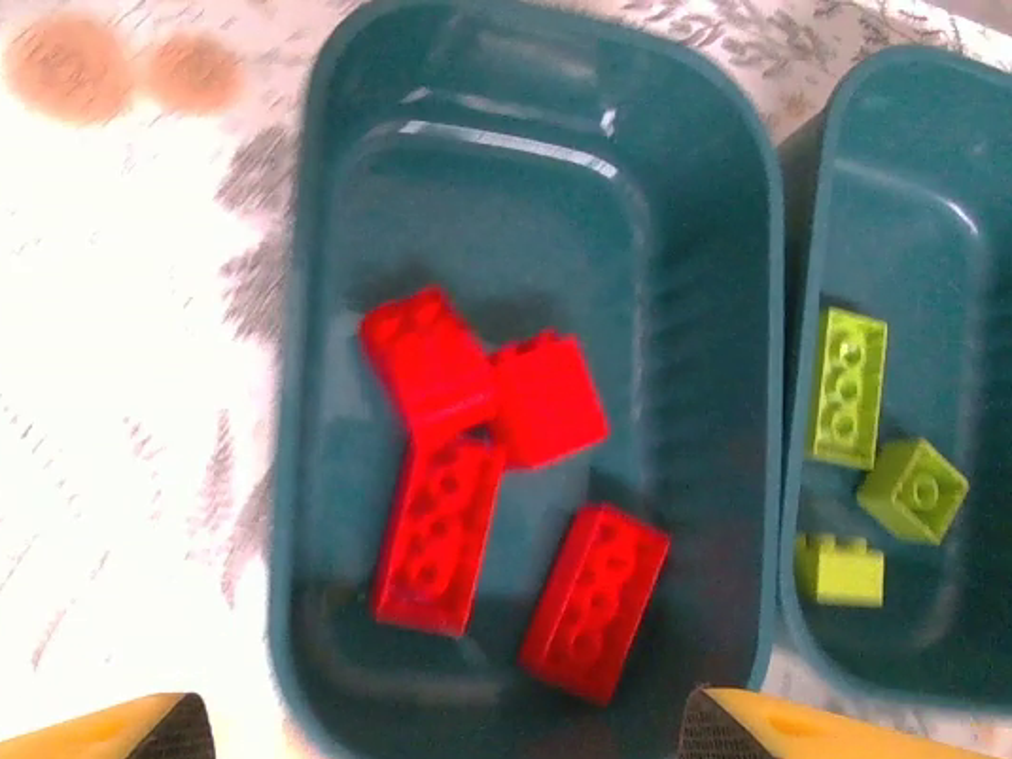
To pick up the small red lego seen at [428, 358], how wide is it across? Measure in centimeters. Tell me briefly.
Roughly 3.5 cm.
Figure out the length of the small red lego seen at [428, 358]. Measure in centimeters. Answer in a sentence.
I'd guess 5.0 cm.
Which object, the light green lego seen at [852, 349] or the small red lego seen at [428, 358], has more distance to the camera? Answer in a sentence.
The light green lego is farther.
